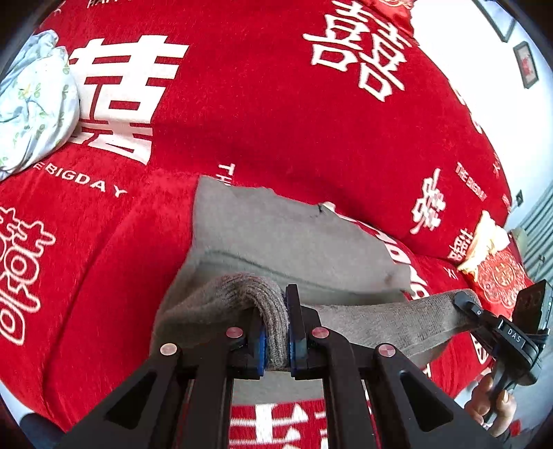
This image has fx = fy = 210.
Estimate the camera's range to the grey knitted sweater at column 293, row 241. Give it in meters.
I'd estimate 0.346 meters.
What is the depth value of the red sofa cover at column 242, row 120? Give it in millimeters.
I'd estimate 352 millimeters.
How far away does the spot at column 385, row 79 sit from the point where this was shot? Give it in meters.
About 0.341 meters.
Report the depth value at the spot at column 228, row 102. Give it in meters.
Somewhere near 0.336 meters.
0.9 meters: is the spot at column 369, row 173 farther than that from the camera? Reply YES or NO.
NO.
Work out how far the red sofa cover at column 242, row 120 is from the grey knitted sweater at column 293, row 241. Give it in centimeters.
The distance is about 24.3 centimeters.
